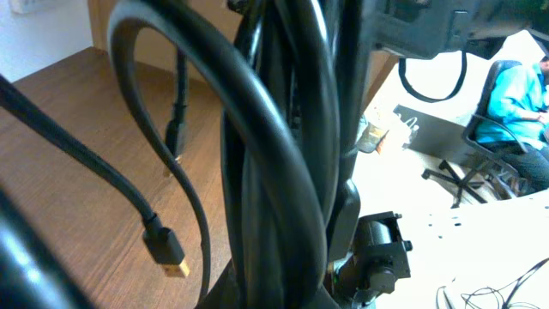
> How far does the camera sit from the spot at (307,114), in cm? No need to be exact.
Looks like 6 centimeters.
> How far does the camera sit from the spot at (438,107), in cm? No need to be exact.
Looks like 253 centimeters.
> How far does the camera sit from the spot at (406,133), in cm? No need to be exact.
Looks like 262 centimeters.
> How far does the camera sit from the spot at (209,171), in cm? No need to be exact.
Looks like 59 centimeters.
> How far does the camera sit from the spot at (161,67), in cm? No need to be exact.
Looks like 86 centimeters.
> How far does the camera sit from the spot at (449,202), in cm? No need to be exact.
Looks like 242 centimeters.
